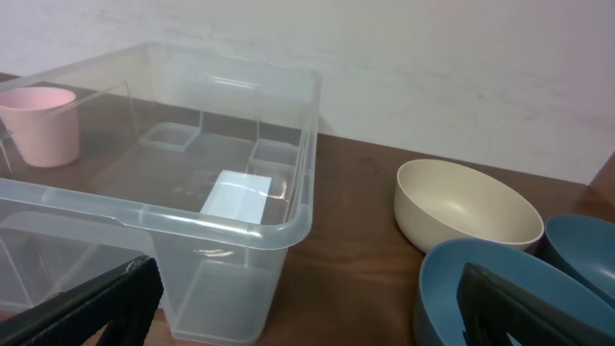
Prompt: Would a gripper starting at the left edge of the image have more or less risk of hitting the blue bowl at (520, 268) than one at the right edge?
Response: less

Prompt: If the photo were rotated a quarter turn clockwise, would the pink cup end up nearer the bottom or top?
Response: top

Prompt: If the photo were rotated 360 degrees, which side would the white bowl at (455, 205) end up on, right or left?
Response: right

